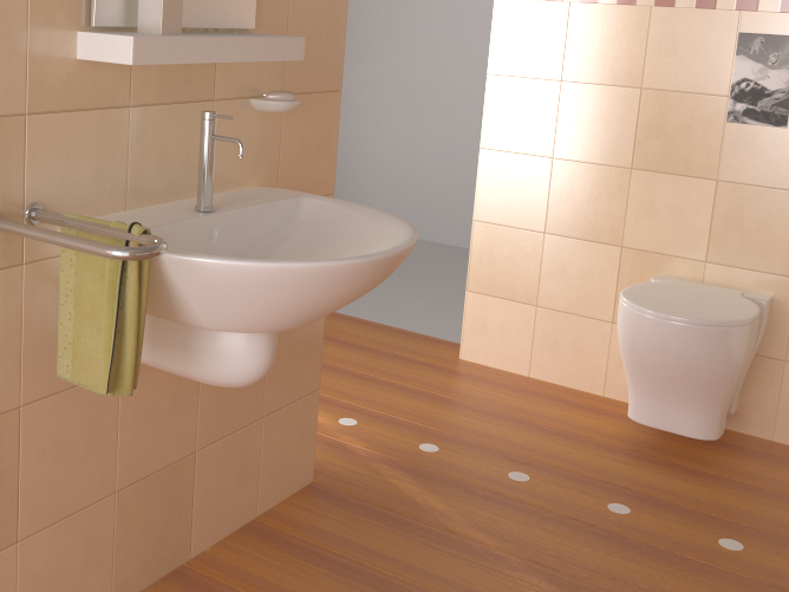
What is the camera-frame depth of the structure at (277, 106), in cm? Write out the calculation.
Edges: (250, 102), (298, 103)
Physical size across the line of sight ≈ 11.0 cm
Size in pixels = √((298 − 250)² + (103 − 102)²) = 48 px
Focal length ≈ 1050 px
Depth = focal length × physical size / size in pixels = 1050 × 11.0 / 48 = 240.6 cm
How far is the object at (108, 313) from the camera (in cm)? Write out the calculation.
Edges: (107, 258), (94, 392)
Physical size across the line of sight ≈ 23.0 cm
Size in pixels = √((107 − 94)² + (392 − 258)²) = 135 px
Depth = focal length × physical size / size in pixels = 1050 × 23.0 / 135 = 178.9 cm
